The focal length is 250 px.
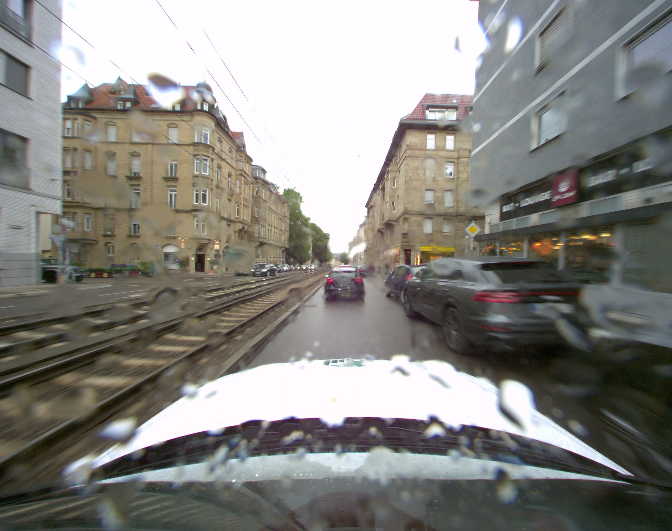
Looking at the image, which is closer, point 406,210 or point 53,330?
point 53,330

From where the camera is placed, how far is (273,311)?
27.3 feet

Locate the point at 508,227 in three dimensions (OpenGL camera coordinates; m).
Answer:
(7.19, 1.56, -10.76)

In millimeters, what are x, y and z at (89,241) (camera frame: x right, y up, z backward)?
(-28693, 2557, -28758)

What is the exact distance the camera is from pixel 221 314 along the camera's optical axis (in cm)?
763

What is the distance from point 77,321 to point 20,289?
9.69m

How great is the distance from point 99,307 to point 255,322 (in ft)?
17.2

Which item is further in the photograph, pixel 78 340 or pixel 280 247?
pixel 280 247

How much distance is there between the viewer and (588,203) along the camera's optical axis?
286 inches

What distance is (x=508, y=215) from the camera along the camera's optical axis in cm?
1059

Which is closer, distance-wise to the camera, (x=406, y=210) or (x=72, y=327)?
(x=72, y=327)

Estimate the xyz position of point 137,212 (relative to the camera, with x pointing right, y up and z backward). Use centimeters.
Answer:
(-2336, 580, -2891)

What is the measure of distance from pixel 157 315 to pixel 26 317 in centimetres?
259

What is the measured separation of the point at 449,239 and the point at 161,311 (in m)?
28.0

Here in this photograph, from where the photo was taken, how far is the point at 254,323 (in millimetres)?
6497

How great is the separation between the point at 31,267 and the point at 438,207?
31.8m

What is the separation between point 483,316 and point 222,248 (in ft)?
114

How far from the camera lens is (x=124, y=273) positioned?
24.0 metres

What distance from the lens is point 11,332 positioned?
521 centimetres

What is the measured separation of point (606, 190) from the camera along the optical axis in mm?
6774

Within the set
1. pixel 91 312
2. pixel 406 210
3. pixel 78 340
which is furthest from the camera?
pixel 406 210

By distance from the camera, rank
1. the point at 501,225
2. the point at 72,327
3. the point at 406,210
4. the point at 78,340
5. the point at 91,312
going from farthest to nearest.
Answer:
the point at 406,210 > the point at 501,225 > the point at 91,312 > the point at 72,327 > the point at 78,340

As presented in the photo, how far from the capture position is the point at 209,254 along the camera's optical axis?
3037 centimetres
